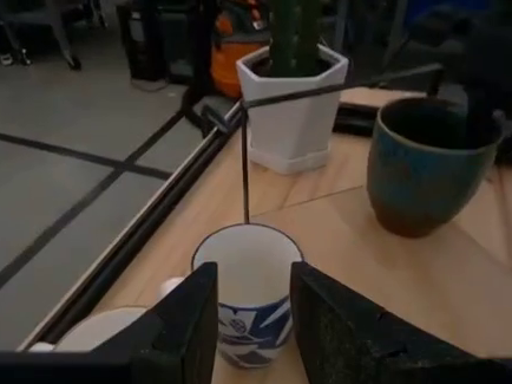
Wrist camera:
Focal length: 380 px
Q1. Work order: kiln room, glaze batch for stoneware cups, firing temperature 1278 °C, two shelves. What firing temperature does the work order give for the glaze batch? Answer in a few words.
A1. 1278 °C

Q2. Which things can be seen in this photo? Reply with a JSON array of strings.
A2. ["blue-and-white cup", "teal-and-brown cup", "cactus", "white pot", "wooden table", "white dish", "black gripper fingers"]

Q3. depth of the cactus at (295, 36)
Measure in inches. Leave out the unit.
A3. 18.0

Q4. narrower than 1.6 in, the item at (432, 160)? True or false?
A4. false

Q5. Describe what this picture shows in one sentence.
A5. A gripper's two dark fingers are around a blue-and-white cup on a wooden table, with a potted cactus and a teal-and-brown cup behind it.

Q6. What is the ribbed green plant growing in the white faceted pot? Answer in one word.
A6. Cactus

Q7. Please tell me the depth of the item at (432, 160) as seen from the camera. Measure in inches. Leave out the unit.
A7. 12.2

